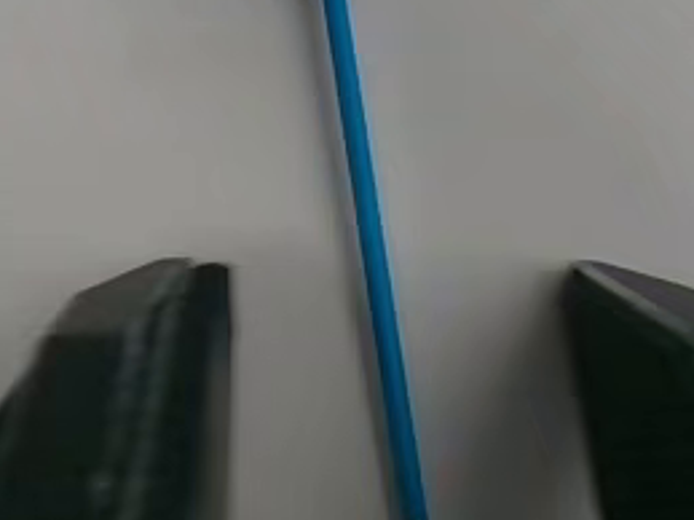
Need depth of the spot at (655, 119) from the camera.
approx. 0.103 m
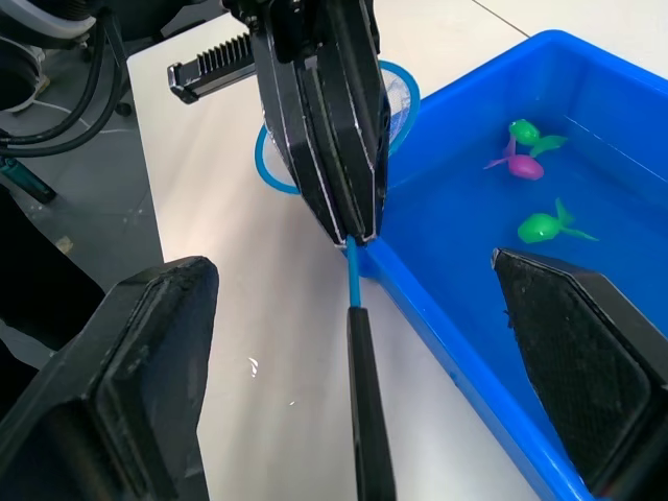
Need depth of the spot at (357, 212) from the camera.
approx. 0.114 m
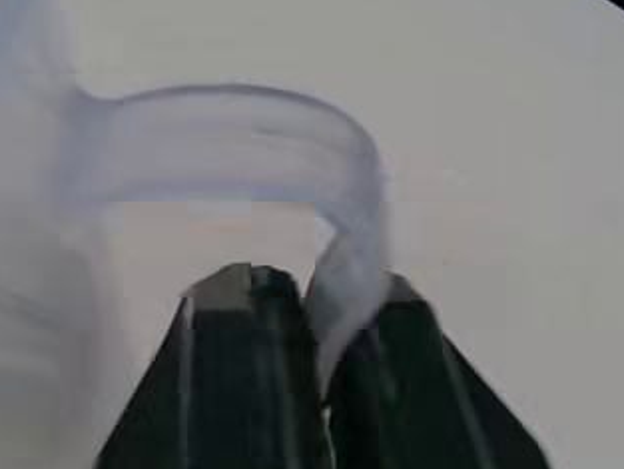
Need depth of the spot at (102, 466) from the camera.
approx. 0.063 m
